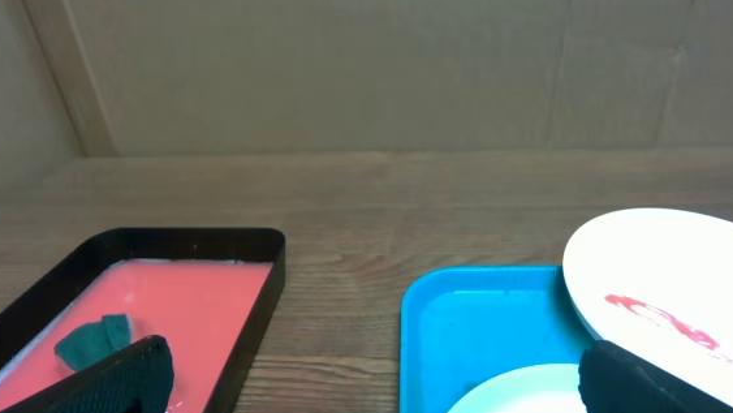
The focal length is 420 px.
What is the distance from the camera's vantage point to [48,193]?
0.578 metres

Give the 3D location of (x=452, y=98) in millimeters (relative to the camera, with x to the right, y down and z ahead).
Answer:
(119, -150, 584)

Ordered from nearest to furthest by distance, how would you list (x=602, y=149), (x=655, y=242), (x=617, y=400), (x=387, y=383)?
(x=617, y=400) < (x=387, y=383) < (x=655, y=242) < (x=602, y=149)

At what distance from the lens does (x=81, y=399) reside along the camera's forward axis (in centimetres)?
6.8

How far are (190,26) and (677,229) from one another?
0.616m

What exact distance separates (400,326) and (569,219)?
238 mm

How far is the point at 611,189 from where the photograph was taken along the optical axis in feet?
1.570

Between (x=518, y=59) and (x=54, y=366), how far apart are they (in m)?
0.577

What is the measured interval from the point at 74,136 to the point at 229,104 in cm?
27.8

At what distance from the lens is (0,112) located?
1.897 ft

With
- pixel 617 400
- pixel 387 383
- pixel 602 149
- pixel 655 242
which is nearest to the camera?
pixel 617 400

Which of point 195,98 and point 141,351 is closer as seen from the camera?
point 141,351

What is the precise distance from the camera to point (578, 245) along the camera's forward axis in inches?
13.02

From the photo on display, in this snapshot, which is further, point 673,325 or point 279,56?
point 279,56

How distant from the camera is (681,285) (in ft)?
1.043

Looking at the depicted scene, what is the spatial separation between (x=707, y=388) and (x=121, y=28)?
2.447 feet

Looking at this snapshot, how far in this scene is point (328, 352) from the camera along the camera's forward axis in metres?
0.306

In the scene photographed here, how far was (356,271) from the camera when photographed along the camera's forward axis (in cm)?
38.4

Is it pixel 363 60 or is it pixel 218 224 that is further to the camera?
pixel 363 60

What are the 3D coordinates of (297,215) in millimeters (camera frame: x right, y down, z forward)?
(-77, 10, 477)

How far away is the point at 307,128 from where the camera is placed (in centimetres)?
63.4

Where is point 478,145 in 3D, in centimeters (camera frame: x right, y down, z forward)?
(16.3, -8.9, 61.1)

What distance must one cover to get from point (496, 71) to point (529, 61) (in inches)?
1.67
